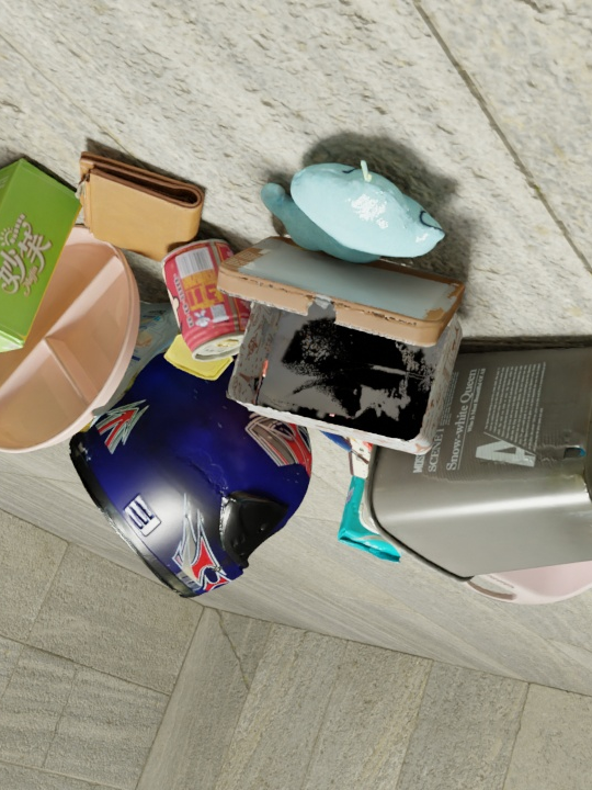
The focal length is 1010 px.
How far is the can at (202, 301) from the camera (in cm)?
90.4
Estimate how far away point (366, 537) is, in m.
1.334
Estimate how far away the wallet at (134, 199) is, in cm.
88.2
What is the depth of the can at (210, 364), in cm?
99.0
